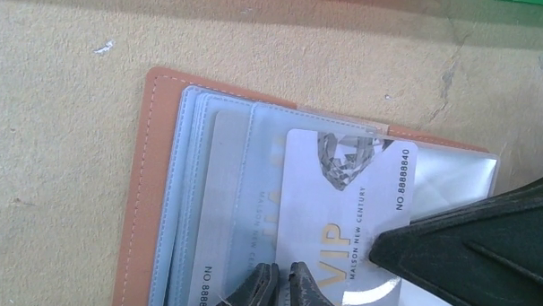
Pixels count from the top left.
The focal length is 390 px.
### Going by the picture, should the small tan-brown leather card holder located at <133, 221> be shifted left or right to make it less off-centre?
Right

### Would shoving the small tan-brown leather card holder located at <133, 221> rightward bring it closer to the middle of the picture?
Yes

